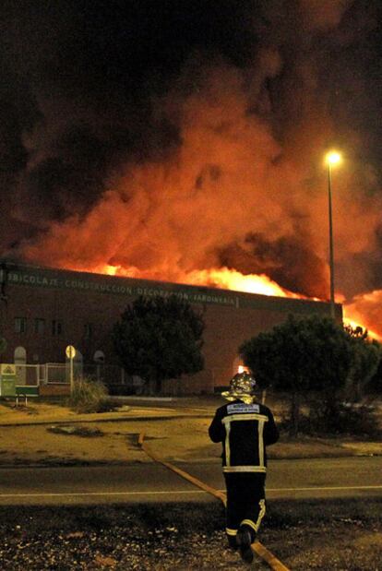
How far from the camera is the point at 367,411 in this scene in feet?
61.9

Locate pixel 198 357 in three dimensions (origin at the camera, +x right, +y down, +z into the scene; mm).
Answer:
(488, 4482, 45344)

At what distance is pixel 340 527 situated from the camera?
7.49 metres

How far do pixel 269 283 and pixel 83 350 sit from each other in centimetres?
2715

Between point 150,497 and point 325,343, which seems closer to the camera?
point 150,497

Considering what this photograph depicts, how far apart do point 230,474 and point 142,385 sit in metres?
42.0

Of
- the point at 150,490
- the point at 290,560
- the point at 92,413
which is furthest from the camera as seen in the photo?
the point at 92,413

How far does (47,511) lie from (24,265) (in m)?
39.6

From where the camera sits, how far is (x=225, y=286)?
69.0 m

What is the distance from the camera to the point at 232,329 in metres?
58.1

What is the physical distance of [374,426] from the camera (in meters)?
18.6

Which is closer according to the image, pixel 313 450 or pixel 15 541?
pixel 15 541

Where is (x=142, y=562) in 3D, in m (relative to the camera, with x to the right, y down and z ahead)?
(-0.42, 2.38, 6.27)

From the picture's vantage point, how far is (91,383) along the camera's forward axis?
26906 millimetres

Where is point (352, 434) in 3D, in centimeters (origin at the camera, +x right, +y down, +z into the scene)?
(411, 377, 1847)

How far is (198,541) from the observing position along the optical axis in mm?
6949

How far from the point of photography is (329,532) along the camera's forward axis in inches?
285

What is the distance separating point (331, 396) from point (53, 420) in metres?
8.05

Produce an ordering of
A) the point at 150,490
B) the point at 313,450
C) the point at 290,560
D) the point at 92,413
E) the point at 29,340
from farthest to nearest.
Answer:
the point at 29,340, the point at 92,413, the point at 313,450, the point at 150,490, the point at 290,560

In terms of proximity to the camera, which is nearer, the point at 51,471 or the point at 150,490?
the point at 150,490

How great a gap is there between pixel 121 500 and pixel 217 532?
2049mm

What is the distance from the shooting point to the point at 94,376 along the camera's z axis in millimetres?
47625

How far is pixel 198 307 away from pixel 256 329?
6.48 meters
